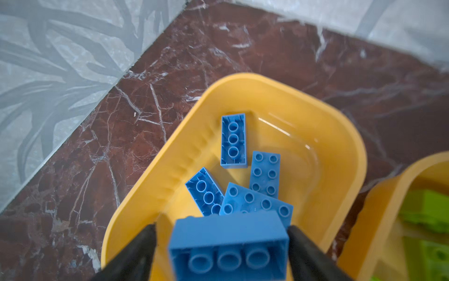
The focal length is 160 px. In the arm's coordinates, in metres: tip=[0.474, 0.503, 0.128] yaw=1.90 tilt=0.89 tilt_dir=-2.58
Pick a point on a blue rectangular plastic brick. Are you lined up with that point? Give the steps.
Blue rectangular plastic brick: at (228, 245)
Spot straight below the gripper: (216, 232)
Gap right in the image ≈ 0.010 m
Gap up in the image ≈ -0.004 m
Image right, in the arm's axes = (cos(yaw), sin(yaw)) = (cos(1.90), sin(1.90)) = (-0.323, 0.946)
Image up, in the arm's axes = (-sin(yaw), cos(yaw)) = (-0.946, -0.323)
Move = gap right × image right + gap up × image up = 0.010 × (-0.323, 0.946) + (-0.004) × (-0.946, -0.323) = (0.001, 0.011) m
New position = tip + move = (0.474, 0.503) + (0.001, 0.011) = (0.475, 0.514) m
Distance to move = √(0.001² + 0.011²) = 0.011 m
Lined up (within 0.02 m)? 0.011 < 0.02, so yes
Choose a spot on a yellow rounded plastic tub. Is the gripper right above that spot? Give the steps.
Yellow rounded plastic tub: at (255, 80)
Spot straight below the gripper: (216, 232)
Gap right in the image ≈ 0.032 m
Gap up in the image ≈ 0.133 m
Image right, in the arm's axes = (cos(yaw), sin(yaw)) = (cos(1.90), sin(1.90)) = (-0.323, 0.946)
Image up, in the arm's axes = (-sin(yaw), cos(yaw)) = (-0.946, -0.323)
Move = gap right × image right + gap up × image up = 0.032 × (-0.323, 0.946) + 0.133 × (-0.946, -0.323) = (-0.136, -0.013) m
New position = tip + move = (0.474, 0.503) + (-0.136, -0.013) = (0.338, 0.490) m
Distance to move = √((-0.136)² + (-0.013)²) = 0.137 m
Lined up (within 0.02 m)? 0.137 ≥ 0.02, so no
